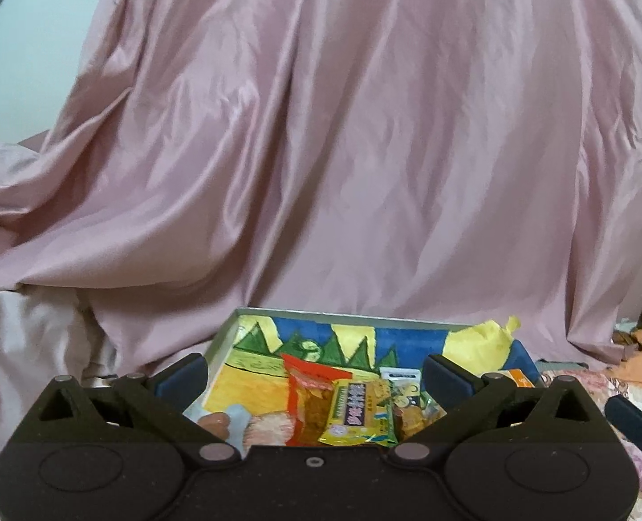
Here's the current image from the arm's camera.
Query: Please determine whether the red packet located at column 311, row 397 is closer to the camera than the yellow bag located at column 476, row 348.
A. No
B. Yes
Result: B
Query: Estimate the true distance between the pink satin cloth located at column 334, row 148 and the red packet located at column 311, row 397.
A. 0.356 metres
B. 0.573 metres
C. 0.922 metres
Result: A
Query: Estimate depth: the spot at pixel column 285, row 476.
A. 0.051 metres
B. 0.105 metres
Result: A
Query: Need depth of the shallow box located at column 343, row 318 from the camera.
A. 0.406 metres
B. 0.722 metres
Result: A
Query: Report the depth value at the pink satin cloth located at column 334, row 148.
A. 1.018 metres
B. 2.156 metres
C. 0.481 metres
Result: C
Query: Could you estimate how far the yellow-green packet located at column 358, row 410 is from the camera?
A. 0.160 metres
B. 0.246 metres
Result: B
